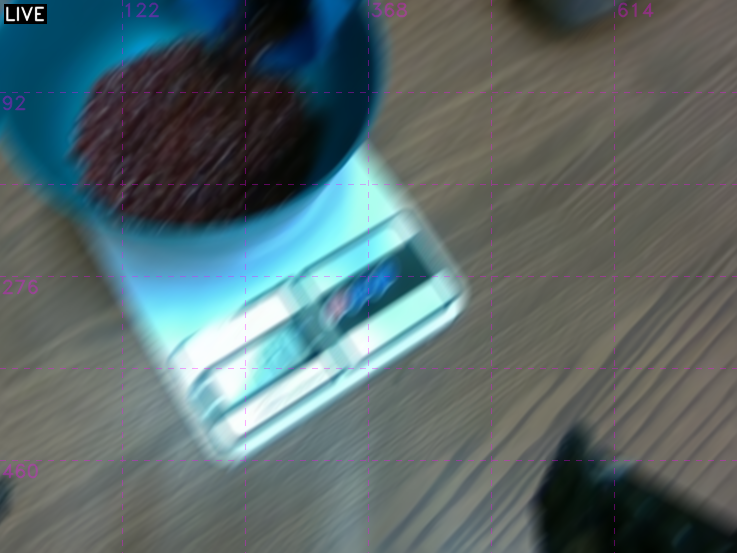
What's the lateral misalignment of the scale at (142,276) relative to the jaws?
Left: 7.3cm
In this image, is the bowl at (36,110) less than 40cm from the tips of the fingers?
Yes
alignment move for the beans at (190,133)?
Left: 4.5cm / up: 0.9cm
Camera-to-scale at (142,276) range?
29.8cm
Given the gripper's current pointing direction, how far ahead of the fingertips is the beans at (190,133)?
20.8cm
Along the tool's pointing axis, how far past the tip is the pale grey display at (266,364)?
16.7cm
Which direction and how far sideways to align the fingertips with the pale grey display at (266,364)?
Left: 0.9cm
